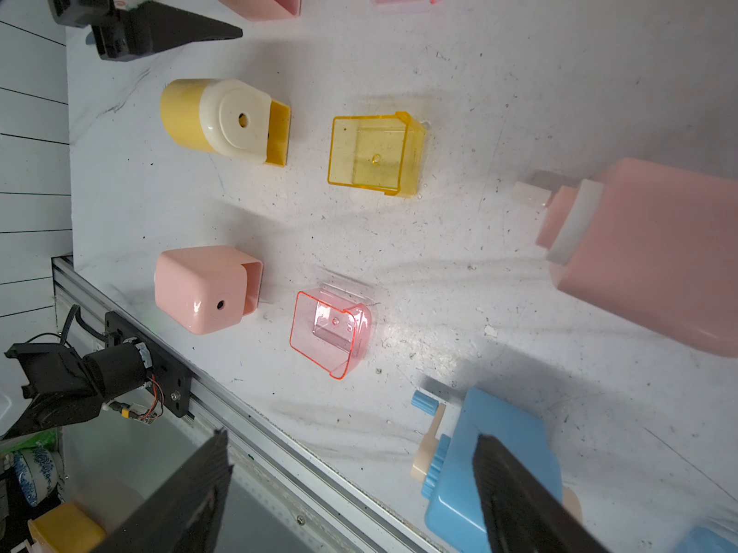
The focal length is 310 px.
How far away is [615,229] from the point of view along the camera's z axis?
120mm

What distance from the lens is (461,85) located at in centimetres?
20.7

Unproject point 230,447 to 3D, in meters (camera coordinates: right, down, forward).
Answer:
(-0.170, 0.194, 0.370)

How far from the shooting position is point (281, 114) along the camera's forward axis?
0.264 metres

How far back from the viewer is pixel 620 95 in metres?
0.174

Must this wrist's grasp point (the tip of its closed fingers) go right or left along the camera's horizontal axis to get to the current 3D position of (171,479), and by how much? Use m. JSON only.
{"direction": "left", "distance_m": 0.044}

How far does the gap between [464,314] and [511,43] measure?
0.162 metres

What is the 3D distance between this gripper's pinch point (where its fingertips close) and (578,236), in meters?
0.114

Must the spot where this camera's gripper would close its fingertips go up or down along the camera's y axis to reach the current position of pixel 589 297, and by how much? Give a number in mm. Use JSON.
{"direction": "up", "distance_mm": 43}

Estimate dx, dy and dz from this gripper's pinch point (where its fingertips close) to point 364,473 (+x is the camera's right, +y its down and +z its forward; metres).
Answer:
(-0.001, 0.119, 0.192)

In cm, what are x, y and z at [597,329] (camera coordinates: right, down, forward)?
(13.7, 3.0, 19.4)

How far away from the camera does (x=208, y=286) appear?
0.242m

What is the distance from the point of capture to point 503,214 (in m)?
0.207

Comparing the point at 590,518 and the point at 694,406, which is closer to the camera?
the point at 694,406

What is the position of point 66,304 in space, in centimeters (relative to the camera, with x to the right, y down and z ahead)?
(-54.0, 4.7, 52.6)

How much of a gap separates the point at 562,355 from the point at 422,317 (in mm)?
92

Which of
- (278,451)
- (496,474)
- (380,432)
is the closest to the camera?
(496,474)

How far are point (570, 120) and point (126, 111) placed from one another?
47.9 cm

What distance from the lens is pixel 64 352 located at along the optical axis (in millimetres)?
345

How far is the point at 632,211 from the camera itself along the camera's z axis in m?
0.117

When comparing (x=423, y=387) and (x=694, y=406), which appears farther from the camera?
(x=423, y=387)

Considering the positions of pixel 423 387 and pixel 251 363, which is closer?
pixel 423 387

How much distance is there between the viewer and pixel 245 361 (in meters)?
0.341

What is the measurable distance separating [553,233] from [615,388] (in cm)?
11.9

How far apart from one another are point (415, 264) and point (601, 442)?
0.157 metres

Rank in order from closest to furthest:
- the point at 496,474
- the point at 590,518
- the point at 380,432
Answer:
the point at 496,474, the point at 590,518, the point at 380,432

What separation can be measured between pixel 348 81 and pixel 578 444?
0.287 metres
